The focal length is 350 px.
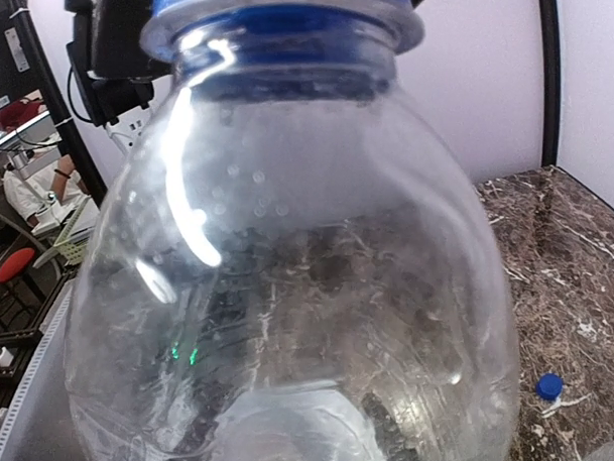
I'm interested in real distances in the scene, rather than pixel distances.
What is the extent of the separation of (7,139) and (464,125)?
3.285 feet

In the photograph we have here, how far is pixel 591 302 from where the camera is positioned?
1.197ft

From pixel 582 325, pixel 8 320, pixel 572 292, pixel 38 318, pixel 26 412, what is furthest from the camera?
pixel 8 320

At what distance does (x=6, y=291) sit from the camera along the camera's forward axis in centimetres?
211.9

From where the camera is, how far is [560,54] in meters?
0.54

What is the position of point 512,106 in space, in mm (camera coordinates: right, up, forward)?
(442, 265, 621)

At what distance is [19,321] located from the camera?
6.325 ft

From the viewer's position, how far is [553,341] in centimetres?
34.5

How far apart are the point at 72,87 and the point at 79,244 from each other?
431 mm

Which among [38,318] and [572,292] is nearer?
[572,292]

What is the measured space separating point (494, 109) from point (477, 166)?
0.13 metres

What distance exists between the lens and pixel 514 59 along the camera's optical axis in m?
0.57

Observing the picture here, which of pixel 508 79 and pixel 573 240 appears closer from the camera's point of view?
pixel 573 240

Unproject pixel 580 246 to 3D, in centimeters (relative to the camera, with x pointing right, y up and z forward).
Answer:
(45.0, -2.5, 44.7)

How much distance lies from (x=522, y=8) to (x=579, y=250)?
48.7cm

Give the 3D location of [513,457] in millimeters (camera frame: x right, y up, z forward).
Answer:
(213, -228, 256)

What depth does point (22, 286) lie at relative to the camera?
6.758 feet

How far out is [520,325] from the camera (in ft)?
1.25

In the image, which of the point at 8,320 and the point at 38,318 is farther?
the point at 8,320

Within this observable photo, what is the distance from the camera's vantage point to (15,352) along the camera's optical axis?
0.55 m

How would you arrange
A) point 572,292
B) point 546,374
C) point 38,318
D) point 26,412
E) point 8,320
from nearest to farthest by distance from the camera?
point 546,374
point 572,292
point 26,412
point 38,318
point 8,320

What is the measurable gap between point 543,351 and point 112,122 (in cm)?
61.8

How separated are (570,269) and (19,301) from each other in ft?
10.34
